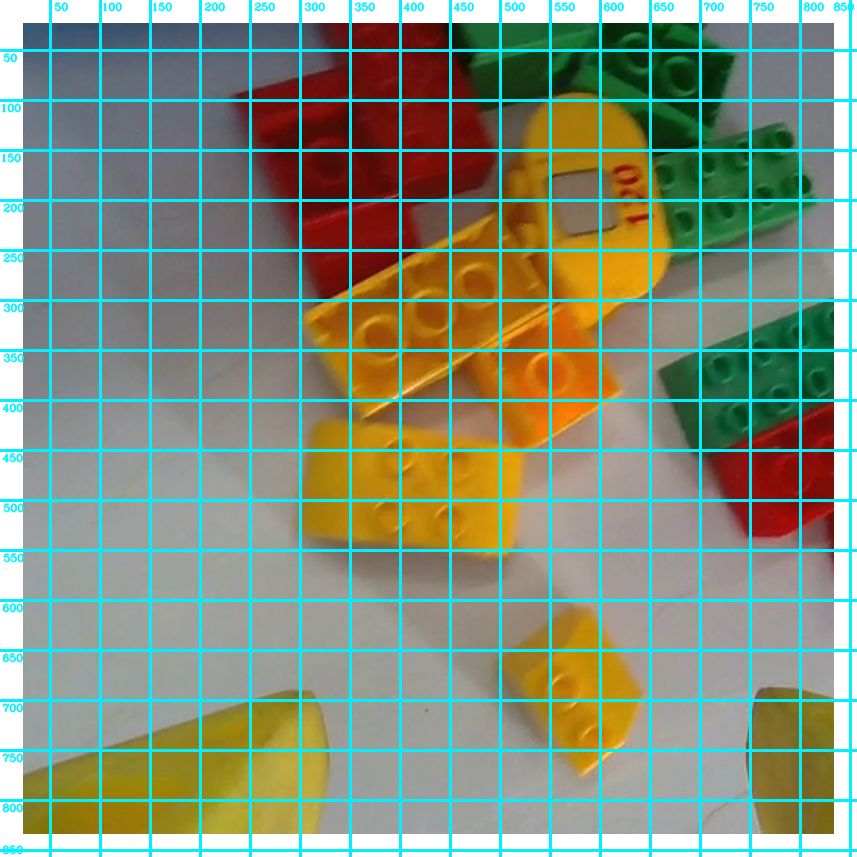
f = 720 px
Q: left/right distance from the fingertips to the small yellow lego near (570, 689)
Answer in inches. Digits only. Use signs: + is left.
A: -0.4
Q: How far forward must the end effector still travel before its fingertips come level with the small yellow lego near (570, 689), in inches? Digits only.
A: 2.9
